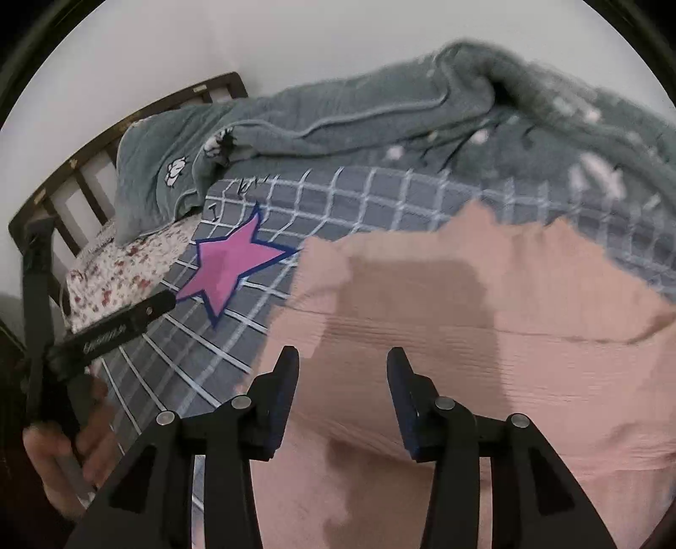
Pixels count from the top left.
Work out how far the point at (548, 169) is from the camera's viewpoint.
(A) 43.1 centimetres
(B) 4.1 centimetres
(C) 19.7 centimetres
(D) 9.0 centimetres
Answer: C
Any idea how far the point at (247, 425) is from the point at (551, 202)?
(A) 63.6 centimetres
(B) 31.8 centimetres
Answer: B
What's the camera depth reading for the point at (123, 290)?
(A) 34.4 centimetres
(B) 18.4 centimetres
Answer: A
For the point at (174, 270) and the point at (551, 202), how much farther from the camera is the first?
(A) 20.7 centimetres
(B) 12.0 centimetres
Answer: B
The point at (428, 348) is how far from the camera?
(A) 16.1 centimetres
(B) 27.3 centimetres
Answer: A
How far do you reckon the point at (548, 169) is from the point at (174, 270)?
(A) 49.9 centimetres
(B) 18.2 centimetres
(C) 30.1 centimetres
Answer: A
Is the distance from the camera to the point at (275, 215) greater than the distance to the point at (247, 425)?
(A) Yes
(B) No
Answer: A
